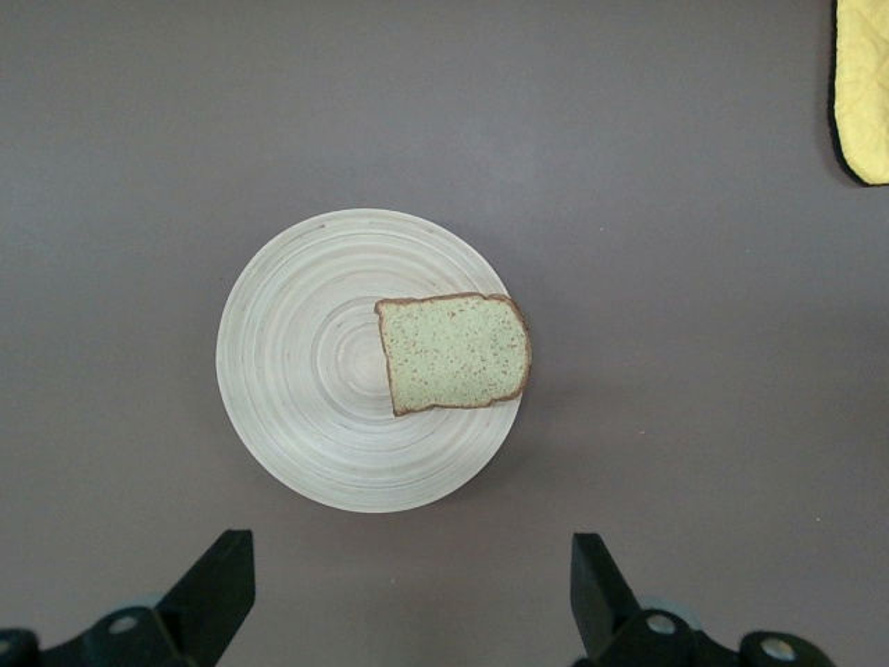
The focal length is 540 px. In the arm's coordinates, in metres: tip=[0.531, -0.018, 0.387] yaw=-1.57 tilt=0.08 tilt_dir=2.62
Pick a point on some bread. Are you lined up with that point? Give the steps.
Bread: pixel (454, 348)
Where the gripper would land: (452, 347)
Error right in the picture ≈ 0.002 m
Error up in the picture ≈ 0.000 m
Picture right, in the arm's axes = (cos(yaw), sin(yaw)) = (cos(-1.57), sin(-1.57)) = (0.001, -1.000)
Picture up, in the arm's axes = (-sin(yaw), cos(yaw)) = (1.000, 0.001)
Move = error right × picture right + error up × picture up = 0.002 × (0.001, -1.000) + 0.000 × (1.000, 0.001) = (0.000, -0.002) m
New position = tip + move = (0.531, -0.018) + (0.000, -0.002) = (0.531, -0.020) m
Length of the move = √(0.000² + (-0.002)²) = 0.002 m
Lined up (within 0.02 m)? 0.002 < 0.02, so yes
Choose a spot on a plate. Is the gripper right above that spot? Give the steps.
Plate: pixel (300, 361)
Where the gripper would land: (452, 347)
Error right in the picture ≈ -0.156 m
Error up in the picture ≈ -0.019 m
Picture right, in the arm's axes = (cos(yaw), sin(yaw)) = (cos(-1.57), sin(-1.57)) = (0.001, -1.000)
Picture up, in the arm's axes = (-sin(yaw), cos(yaw)) = (1.000, 0.001)
Move = error right × picture right + error up × picture up = -0.156 × (0.001, -1.000) + (-0.019) × (1.000, 0.001) = (-0.019, 0.156) m
New position = tip + move = (0.531, -0.018) + (-0.019, 0.156) = (0.512, 0.138) m
Length of the move = √((-0.019)² + 0.156²) = 0.157 m
Lined up (within 0.02 m)? 0.157 ≥ 0.02, so no
